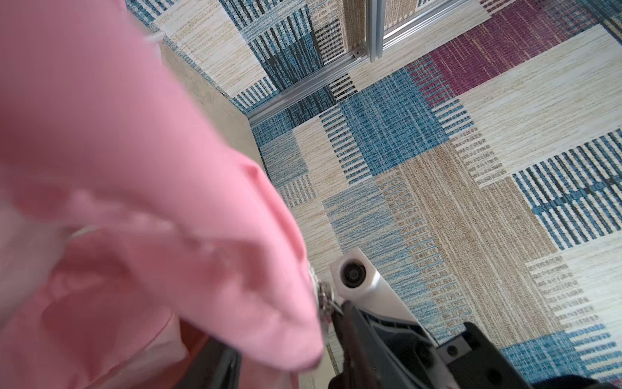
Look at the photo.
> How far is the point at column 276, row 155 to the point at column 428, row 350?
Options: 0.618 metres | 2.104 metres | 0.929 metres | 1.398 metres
0.618 metres
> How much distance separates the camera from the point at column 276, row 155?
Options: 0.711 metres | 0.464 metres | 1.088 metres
0.711 metres
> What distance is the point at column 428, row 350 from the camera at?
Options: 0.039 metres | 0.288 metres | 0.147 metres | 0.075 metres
0.147 metres
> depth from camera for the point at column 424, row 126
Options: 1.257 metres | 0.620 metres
0.620 metres
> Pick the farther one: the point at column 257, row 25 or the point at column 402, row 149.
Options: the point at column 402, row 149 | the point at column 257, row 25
the point at column 402, row 149
